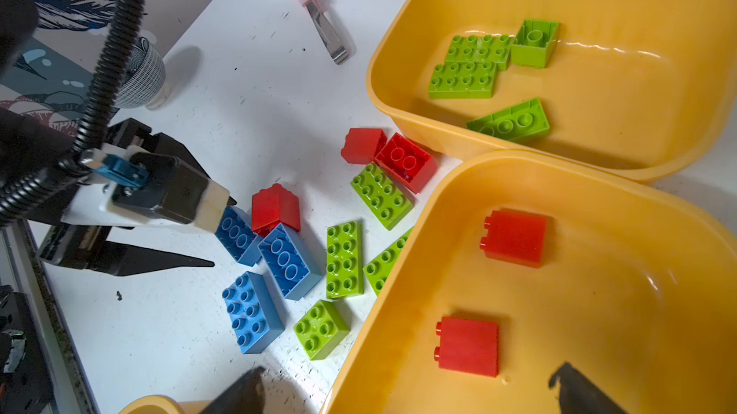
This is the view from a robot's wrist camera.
Horizontal centring requires the yellow tray at pixel (x=635, y=88) to move toward the left.
In image terms, the vertical direction the small red studded plastic brick at pixel (x=403, y=159) must move to reach the red lego at pixel (x=467, y=351) is down.
The yellow tray at pixel (x=635, y=88), when compared with the red lego at pixel (x=467, y=351) in the photo, sits on the right.
